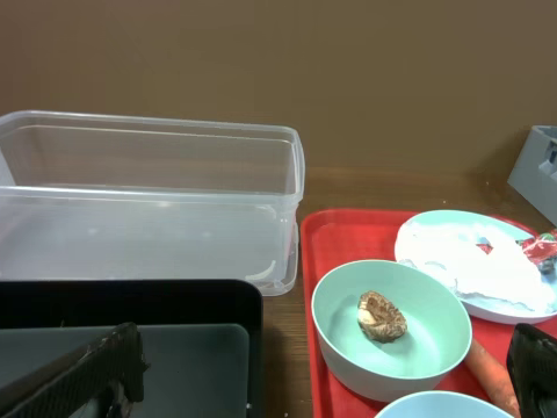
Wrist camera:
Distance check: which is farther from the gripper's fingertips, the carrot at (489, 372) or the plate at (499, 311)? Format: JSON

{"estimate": "plate"}

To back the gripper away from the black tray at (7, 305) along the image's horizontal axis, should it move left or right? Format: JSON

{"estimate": "right"}

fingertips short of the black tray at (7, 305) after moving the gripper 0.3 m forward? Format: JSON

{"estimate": false}

